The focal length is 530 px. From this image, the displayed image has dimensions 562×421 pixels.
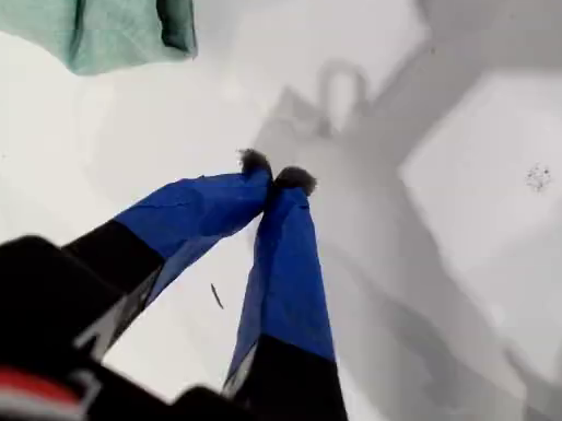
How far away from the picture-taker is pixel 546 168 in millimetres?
137

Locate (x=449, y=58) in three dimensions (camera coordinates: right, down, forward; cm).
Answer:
(4.4, -4.0, 14.3)

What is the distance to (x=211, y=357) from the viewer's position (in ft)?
0.726

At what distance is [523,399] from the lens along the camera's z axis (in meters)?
0.154

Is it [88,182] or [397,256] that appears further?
[88,182]

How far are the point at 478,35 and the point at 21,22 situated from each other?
17.6 cm

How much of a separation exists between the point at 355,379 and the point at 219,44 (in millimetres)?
123

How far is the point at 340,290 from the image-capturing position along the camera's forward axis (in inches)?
7.03

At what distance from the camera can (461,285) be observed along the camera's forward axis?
0.512ft

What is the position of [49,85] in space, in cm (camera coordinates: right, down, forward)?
(-10.0, -5.4, 23.2)

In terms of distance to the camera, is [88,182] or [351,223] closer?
[351,223]

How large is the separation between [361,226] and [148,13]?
10.2 centimetres

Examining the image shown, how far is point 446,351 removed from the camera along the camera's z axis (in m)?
0.163

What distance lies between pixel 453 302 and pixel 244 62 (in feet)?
0.327

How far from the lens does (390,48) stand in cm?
15.1

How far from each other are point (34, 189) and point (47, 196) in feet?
0.033

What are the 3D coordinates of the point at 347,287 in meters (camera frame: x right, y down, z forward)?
(0.022, 0.025, 0.177)

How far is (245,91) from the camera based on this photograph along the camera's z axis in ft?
0.589

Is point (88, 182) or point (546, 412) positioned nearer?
point (546, 412)

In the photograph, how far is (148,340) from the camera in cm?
24.0

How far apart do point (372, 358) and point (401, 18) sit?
0.347 feet
